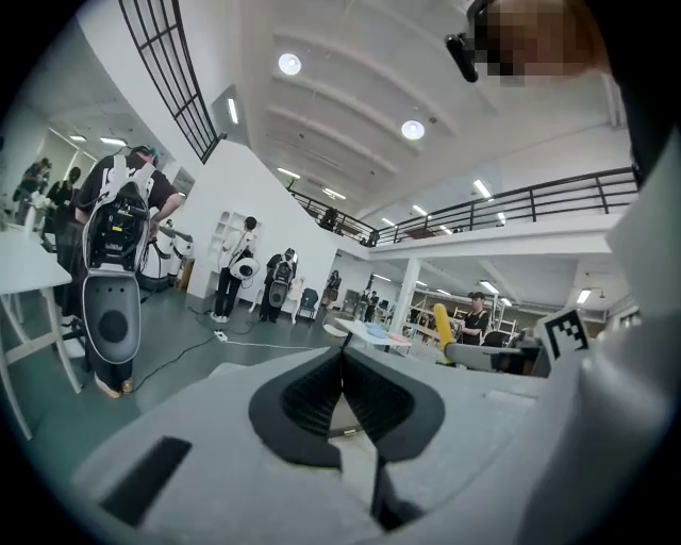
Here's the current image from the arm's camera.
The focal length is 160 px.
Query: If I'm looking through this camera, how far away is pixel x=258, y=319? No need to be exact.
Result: Roughly 284 centimetres.
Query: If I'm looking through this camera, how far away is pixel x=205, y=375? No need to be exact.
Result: Roughly 107 centimetres.
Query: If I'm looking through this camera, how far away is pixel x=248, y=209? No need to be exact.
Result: Roughly 325 centimetres.
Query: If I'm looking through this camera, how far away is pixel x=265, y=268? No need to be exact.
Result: Roughly 351 centimetres.
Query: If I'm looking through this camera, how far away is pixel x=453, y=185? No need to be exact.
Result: Roughly 476 centimetres.
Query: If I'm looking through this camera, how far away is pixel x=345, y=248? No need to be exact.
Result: Roughly 587 centimetres.
